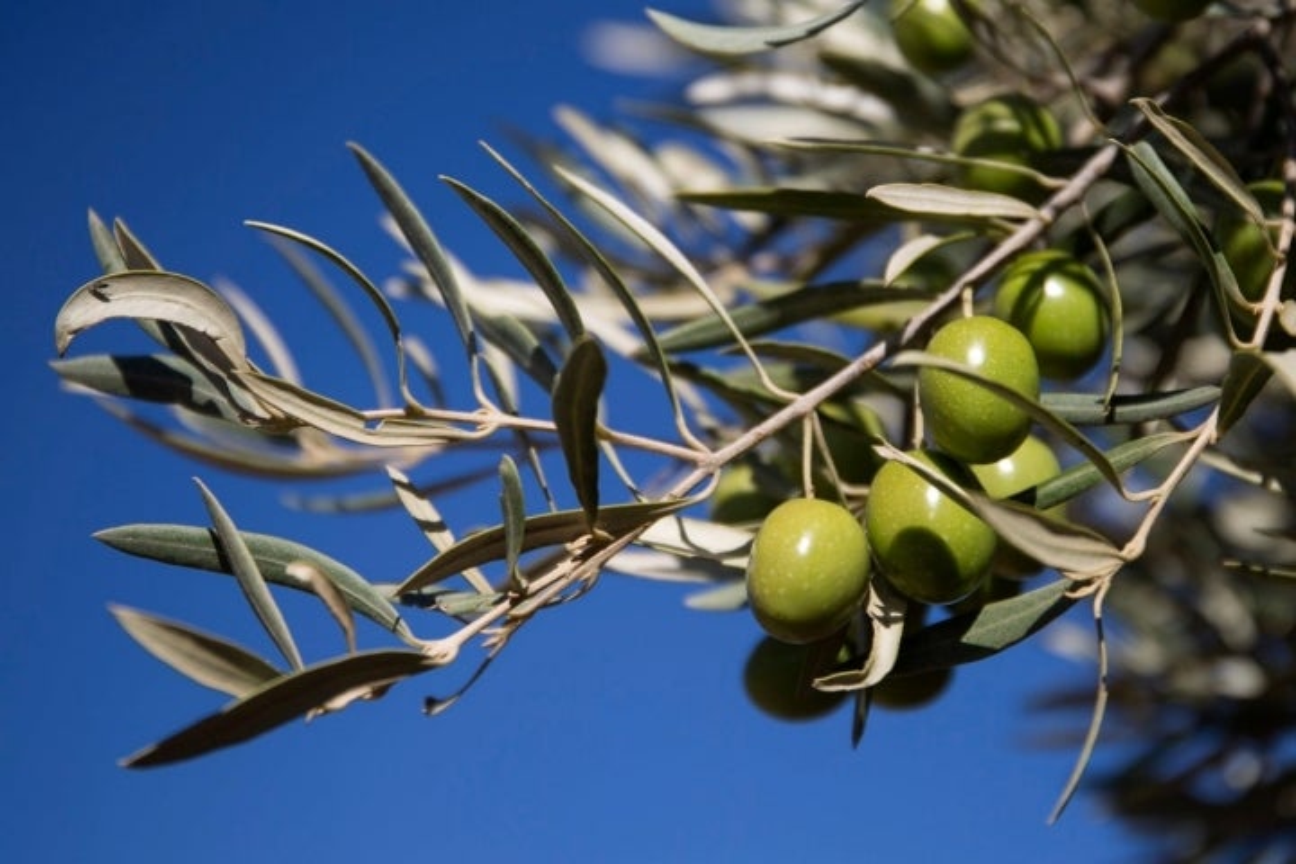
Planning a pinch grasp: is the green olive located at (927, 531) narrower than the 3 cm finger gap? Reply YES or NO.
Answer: YES
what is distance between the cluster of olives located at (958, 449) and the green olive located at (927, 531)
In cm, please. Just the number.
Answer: 1.4
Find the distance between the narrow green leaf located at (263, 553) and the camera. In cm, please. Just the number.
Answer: 34.0
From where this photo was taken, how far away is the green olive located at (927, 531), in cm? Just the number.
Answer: 34.7
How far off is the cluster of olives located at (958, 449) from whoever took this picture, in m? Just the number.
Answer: 0.352
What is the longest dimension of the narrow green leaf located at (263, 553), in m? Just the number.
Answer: 0.047
